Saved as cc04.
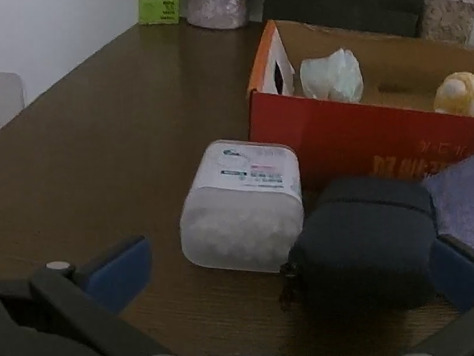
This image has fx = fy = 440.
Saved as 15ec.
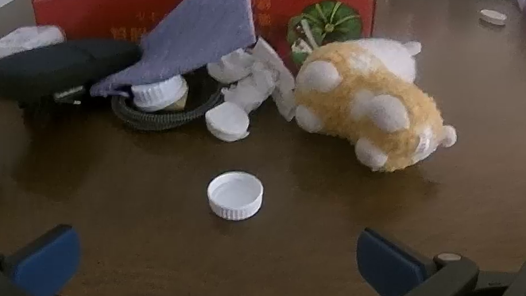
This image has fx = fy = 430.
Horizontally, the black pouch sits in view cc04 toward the right.
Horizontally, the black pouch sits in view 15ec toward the left.
